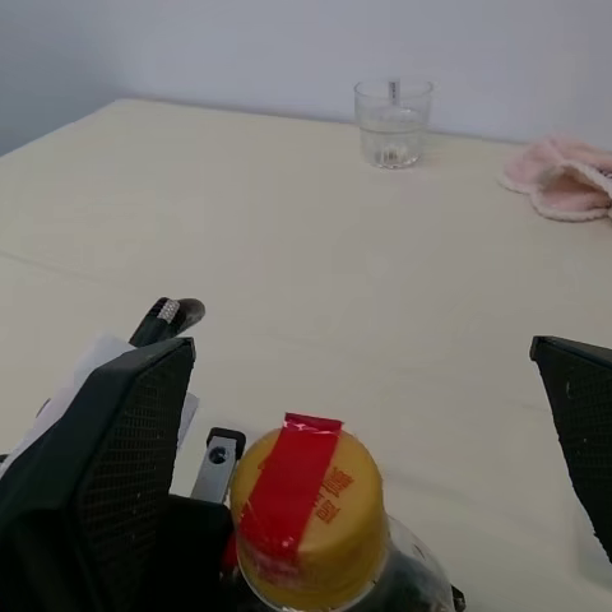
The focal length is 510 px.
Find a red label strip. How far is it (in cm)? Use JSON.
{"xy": [277, 509], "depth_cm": 8.7}
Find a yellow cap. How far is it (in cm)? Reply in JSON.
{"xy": [342, 547], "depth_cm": 8.3}
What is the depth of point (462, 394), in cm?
31.8
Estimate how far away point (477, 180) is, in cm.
53.5
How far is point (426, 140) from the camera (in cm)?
61.6
